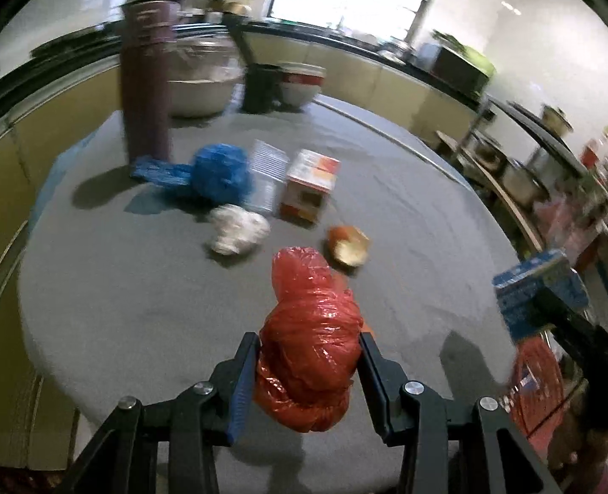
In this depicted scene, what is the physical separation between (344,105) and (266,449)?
787 millimetres

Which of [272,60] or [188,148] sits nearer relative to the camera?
[188,148]

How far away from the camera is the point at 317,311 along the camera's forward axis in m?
0.099

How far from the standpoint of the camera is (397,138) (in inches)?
23.35

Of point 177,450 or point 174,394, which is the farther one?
point 174,394

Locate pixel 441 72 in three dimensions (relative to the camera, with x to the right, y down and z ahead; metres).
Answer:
(0.912, -1.206, 1.285)

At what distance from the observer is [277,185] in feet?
1.078

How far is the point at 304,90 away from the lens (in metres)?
0.490

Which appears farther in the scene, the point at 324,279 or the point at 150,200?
the point at 150,200

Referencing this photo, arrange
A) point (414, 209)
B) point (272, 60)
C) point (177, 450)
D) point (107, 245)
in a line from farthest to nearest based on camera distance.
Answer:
point (272, 60)
point (414, 209)
point (107, 245)
point (177, 450)

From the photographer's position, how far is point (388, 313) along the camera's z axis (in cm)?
24.2

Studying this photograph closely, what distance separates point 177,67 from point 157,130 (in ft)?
0.659

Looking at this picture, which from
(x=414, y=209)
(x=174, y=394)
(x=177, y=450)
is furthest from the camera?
(x=414, y=209)

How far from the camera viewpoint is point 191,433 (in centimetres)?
5.3

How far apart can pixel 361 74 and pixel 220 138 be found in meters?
1.323

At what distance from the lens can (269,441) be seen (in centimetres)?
14.4

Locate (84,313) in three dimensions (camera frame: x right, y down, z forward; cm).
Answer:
(-19.1, 5.2, 16.1)

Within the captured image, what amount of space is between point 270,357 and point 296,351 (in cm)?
1.5

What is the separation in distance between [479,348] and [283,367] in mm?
269

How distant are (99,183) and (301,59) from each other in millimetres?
1432

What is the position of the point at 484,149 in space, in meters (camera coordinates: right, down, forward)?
(0.732, -0.418, 0.824)

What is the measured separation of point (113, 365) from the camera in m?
0.144

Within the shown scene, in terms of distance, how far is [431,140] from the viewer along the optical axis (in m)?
1.507
